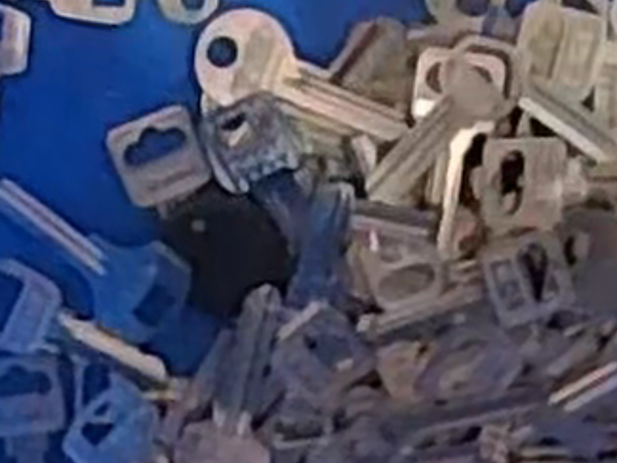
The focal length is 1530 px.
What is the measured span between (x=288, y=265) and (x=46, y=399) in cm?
7.0

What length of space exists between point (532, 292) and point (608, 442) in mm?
44

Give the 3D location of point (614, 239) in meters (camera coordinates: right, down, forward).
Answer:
(0.075, 0.002, 0.374)

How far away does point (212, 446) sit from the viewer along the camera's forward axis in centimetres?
37.2

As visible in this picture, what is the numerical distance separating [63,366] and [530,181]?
12.2 cm

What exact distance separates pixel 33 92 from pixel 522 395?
0.139m

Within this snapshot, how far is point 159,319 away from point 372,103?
7.4 cm

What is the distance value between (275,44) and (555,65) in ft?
0.217

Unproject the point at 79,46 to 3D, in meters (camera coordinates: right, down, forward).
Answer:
(-0.054, -0.044, 0.360)

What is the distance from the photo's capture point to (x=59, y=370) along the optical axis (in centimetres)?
37.7

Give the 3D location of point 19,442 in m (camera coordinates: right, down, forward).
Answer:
(-0.072, 0.052, 0.383)

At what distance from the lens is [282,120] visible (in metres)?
0.354

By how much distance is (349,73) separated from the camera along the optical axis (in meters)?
0.360

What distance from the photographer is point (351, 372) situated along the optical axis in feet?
1.217

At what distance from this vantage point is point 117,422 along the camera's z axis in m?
0.378

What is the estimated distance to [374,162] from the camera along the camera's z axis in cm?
35.9

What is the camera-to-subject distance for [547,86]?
0.359 meters

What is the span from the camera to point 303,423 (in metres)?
0.373
